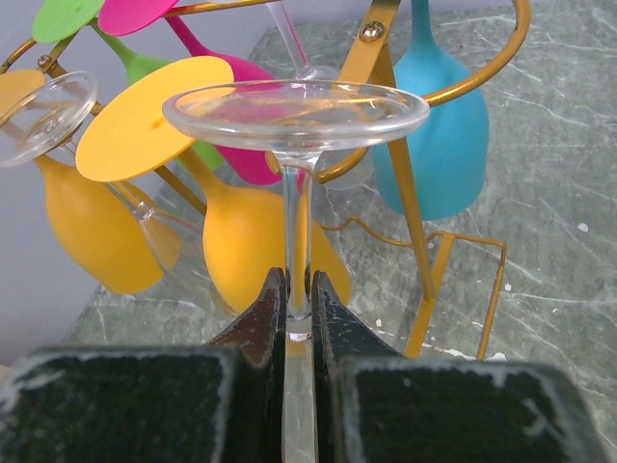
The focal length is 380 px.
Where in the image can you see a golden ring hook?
(481, 77)

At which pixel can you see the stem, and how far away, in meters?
[297,231], 0.121 meters

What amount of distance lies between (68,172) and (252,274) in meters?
0.165

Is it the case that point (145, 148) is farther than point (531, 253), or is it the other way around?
point (531, 253)

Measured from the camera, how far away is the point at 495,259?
41.9 cm

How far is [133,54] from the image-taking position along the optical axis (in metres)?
0.301

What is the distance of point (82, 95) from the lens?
7.49 inches

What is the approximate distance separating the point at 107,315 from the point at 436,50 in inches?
22.14

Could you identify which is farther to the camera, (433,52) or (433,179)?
(433,179)

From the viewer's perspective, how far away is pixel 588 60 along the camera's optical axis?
20.45 inches

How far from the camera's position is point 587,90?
495mm

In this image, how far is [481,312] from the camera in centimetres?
39.4

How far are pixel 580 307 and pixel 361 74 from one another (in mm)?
362

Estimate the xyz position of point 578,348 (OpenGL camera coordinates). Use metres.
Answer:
(0.254, -0.107, -0.350)

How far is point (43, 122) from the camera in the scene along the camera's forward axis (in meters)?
0.189

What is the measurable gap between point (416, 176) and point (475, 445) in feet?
0.715

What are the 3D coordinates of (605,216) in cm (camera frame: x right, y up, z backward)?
(32.2, 1.9, -40.3)

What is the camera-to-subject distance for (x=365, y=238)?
486 millimetres

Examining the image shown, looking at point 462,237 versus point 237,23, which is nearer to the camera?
point 462,237
